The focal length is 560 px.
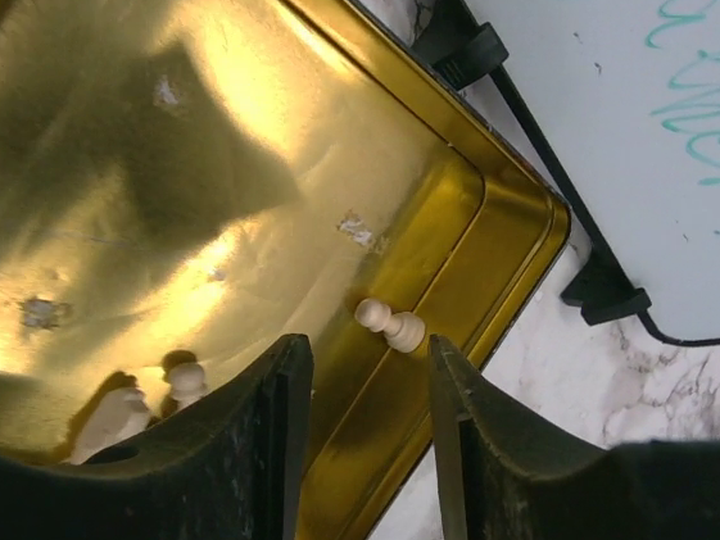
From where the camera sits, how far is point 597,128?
194mm

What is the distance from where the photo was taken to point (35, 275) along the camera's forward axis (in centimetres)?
16.8

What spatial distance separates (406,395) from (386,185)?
3.19 inches

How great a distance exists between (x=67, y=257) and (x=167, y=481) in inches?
5.35

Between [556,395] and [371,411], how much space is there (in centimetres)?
13.4

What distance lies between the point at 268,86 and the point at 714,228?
0.18 meters

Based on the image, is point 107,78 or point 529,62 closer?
point 107,78

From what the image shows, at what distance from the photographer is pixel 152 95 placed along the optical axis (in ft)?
0.54

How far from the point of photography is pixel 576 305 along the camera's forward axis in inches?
10.87

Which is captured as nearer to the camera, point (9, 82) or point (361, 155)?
point (9, 82)

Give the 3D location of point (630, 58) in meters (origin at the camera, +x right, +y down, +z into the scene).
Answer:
(0.085, -0.067, 0.170)

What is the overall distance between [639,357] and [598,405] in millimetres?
40

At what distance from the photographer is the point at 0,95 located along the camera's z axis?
149mm

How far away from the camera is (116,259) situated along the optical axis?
0.578 feet

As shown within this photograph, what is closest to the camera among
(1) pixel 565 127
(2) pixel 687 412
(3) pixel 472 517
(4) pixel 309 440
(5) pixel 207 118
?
(3) pixel 472 517

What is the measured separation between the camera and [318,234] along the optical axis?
8.01 inches

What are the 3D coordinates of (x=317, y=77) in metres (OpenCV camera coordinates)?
(-0.014, -0.063, 0.183)

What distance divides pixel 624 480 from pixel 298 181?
0.17 metres

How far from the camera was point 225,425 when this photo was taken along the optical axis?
0.278ft

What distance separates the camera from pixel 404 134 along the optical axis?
204 millimetres

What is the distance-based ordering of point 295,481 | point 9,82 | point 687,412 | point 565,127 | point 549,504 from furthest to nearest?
point 687,412
point 565,127
point 9,82
point 295,481
point 549,504

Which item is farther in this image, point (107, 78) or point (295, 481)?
point (107, 78)

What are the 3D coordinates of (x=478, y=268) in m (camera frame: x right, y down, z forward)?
(0.046, 0.000, 0.215)
